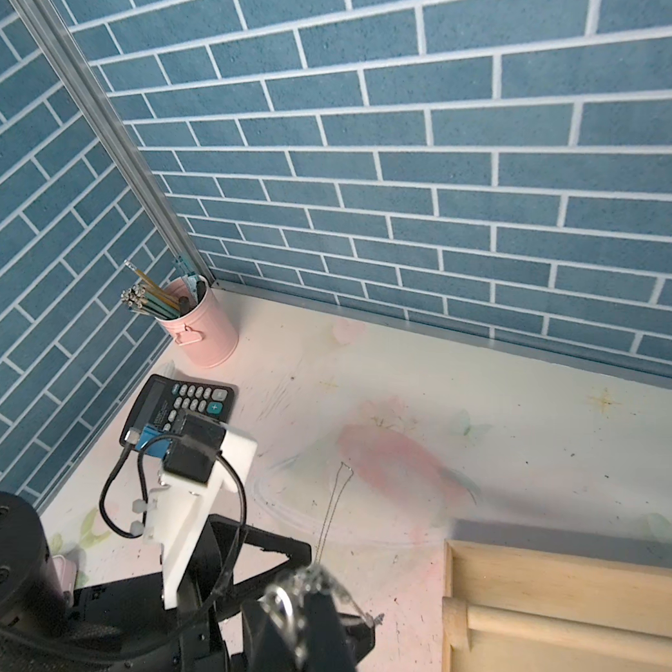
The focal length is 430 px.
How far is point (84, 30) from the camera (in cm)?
56.9
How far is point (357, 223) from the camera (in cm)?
57.7
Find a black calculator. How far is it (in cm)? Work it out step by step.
Pixel: (166, 395)
Edge pixels: (129, 414), (231, 387)
Apparent size = √((231 − 129)² + (414 − 387)²) = 106 px
Physical size ≈ 16.0 cm
Depth = focal length × physical size ÷ apparent size = 430 × 16.0 ÷ 106 = 64.9 cm
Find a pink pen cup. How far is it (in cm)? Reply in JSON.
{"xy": [201, 331], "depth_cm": 66.7}
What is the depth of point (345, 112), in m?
0.465
